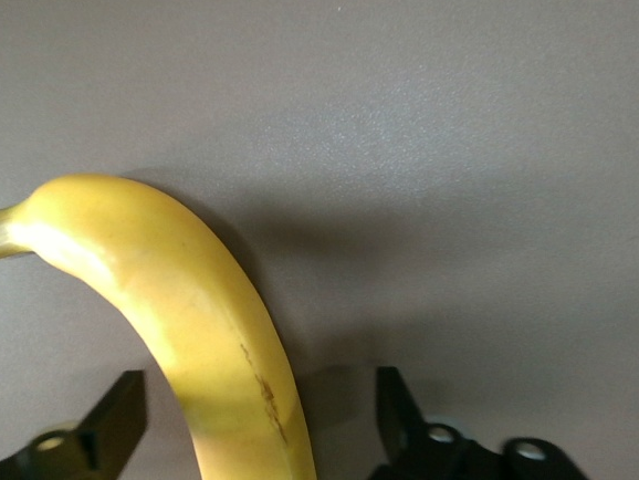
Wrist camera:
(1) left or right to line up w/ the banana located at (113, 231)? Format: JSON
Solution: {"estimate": "left"}
